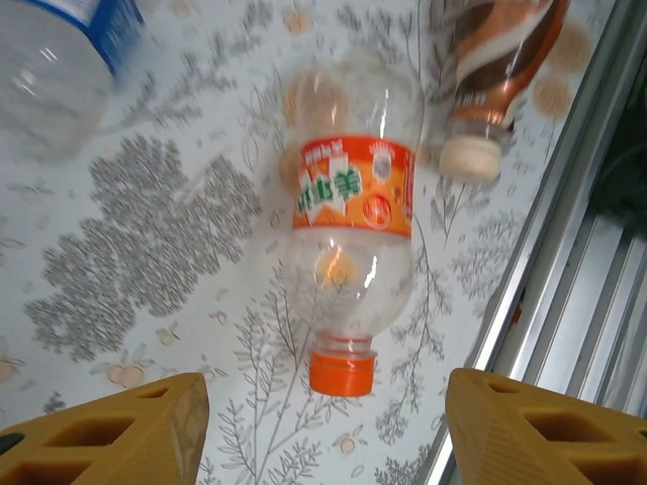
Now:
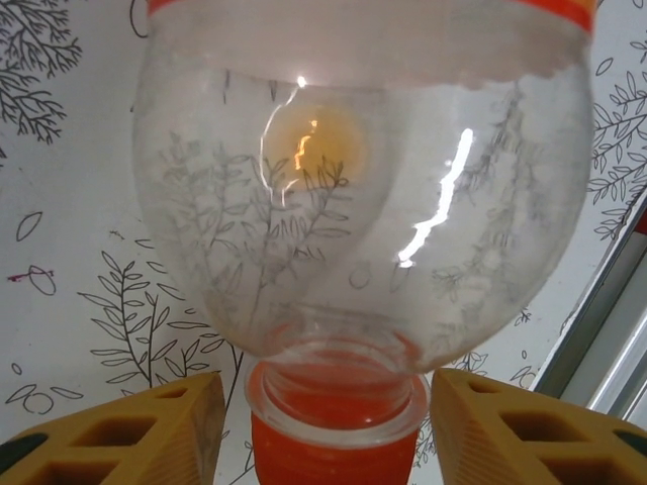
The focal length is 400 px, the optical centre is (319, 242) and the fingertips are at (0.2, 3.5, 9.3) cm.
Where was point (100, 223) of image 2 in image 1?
[248, 295]
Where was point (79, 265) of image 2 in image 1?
[236, 312]
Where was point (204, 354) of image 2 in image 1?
[282, 359]
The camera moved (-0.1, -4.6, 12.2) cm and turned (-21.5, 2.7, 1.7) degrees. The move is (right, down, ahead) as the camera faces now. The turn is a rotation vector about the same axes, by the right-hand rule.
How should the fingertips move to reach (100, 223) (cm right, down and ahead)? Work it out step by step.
In image 1: (248, 295)
Lens distortion: small
Corrected for the turn = (248, 295) rotated by (21.5, -2.7, -1.7) degrees = (226, 145)
Disparity in x = 226 - 100 = 126 px
Pixels from centre = 226 - 319 = -93 px
Depth = (focal length * move right - pixels from centre * move ahead) / disparity = (400 * (-0.1) - (-93) * 12.2) / 126 = (-40 - (-1134.6)) / 126 = 1094.6 / 126 = 8.7 cm
Right of the camera = (x - centre x) * depth / focal length = (100 - 319) * 8.7 / 400 = -4.8 cm
Down from the camera = (y - centre y) * depth / focal length = (223 - 242) * 8.7 / 400 = -0.4 cm
From the fingertips = (right, down, depth) - fingertips = (-4.8, -0.4, 8.7) - (0.2, 3.5, 9.3) = (-5.0, -3.9, -0.6) cm
Is that point where the fingertips would close? no
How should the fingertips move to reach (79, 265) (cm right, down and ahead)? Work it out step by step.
In image 1: (236, 312)
Lens distortion: small
Corrected for the turn = (236, 312) rotated by (21.5, -2.7, -1.7) degrees = (215, 163)
Disparity in x = 215 - 79 = 136 px
Pixels from centre = 215 - 319 = -104 px
Depth = (focal length * move right - pixels from centre * move ahead) / disparity = (400 * (-0.1) - (-104) * 12.2) / 136 = (-40 - (-1268.8)) / 136 = 1228.8 / 136 = 9.0 cm
Right of the camera = (x - centre x) * depth / focal length = (79 - 319) * 9.0 / 400 = -5.4 cm
Down from the camera = (y - centre y) * depth / focal length = (265 - 242) * 9.0 / 400 = 0.5 cm
From the fingertips = (right, down, depth) - fingertips = (-5.4, 0.5, 9.0) - (0.2, 3.5, 9.3) = (-5.6, -3.0, -0.3) cm
Is that point where the fingertips would close? no
